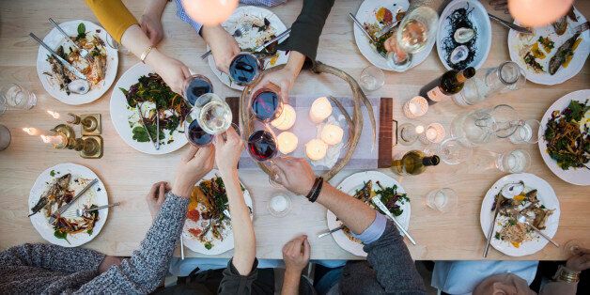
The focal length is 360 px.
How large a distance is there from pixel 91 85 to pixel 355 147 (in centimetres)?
120

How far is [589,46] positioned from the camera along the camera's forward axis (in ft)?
5.41

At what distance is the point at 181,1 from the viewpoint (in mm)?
1528

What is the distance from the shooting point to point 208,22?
1.48 m

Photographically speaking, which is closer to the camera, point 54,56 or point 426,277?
point 54,56

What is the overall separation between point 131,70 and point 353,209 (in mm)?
1127

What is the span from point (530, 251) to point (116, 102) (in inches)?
78.1

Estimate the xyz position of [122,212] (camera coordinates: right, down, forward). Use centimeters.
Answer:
(-78, 29, 163)

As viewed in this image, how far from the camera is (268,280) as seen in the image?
175 cm

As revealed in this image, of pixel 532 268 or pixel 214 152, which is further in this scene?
pixel 532 268

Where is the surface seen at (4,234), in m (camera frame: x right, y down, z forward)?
(-1.33, 0.40, 1.65)

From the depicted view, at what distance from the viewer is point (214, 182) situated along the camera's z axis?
1586 millimetres

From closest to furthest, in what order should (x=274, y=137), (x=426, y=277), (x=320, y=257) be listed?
1. (x=274, y=137)
2. (x=320, y=257)
3. (x=426, y=277)

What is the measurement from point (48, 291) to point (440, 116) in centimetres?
181

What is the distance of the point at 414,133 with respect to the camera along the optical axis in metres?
1.59

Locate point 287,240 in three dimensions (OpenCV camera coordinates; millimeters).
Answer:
(-36, 423, 1629)

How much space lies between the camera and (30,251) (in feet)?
5.24

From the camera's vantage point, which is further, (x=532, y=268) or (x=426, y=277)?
(x=426, y=277)

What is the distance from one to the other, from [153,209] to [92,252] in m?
0.37

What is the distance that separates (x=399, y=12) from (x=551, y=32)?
0.72 meters

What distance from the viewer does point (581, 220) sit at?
5.55ft

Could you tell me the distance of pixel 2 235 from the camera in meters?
1.65

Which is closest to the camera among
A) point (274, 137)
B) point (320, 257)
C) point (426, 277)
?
point (274, 137)
